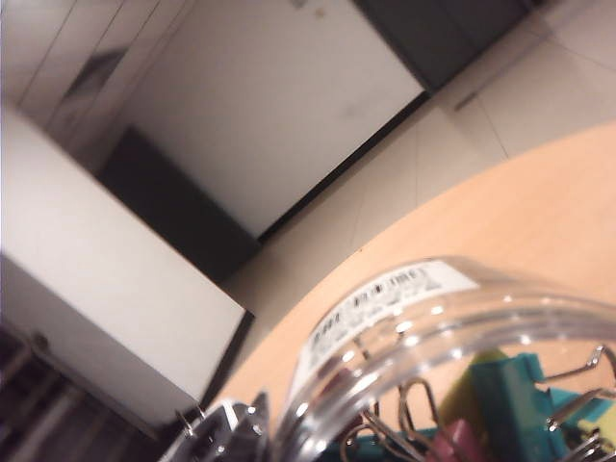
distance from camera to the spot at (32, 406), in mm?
2776
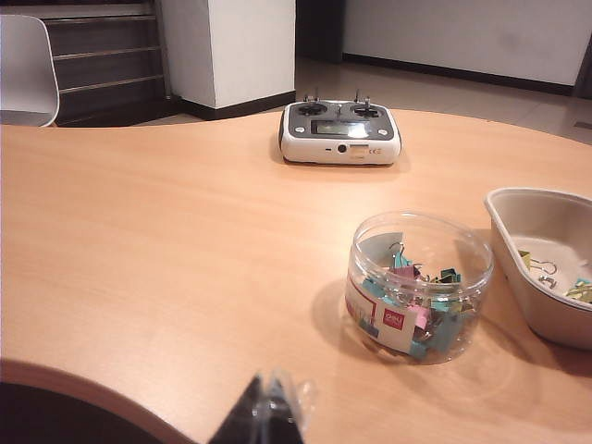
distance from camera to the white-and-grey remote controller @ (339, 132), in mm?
591
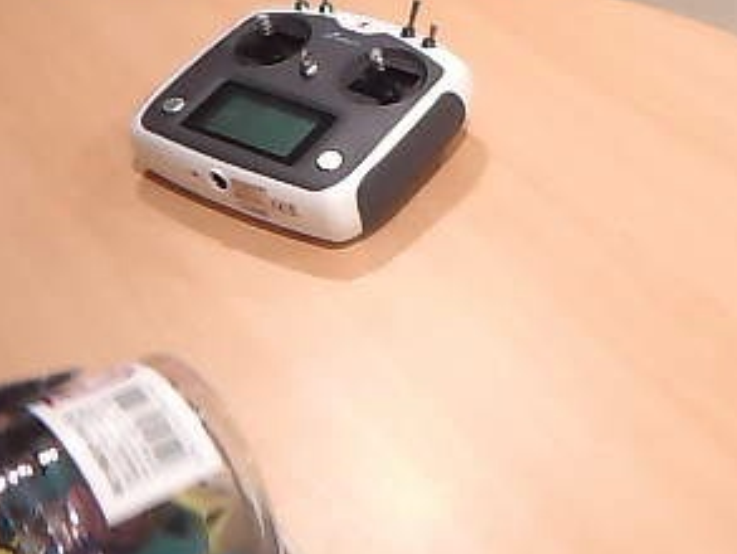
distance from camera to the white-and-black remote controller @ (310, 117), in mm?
666
